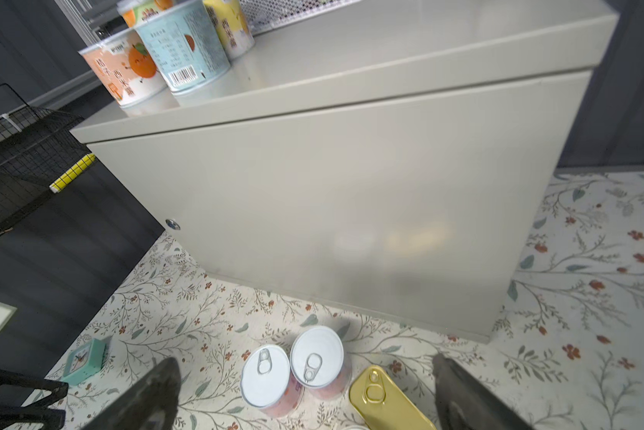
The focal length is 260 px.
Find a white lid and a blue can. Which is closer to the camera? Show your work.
White lid: at (318, 354), depth: about 34.9 cm
Blue can: at (177, 34), depth: about 24.8 cm
Depths: 24.8 < 34.9
Answer: blue can
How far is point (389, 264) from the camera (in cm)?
30.5
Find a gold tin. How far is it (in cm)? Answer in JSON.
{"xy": [395, 419], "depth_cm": 28.8}
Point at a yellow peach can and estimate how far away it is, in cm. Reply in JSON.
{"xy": [118, 58], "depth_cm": 29.6}
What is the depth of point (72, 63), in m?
0.615
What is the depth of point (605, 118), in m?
0.444
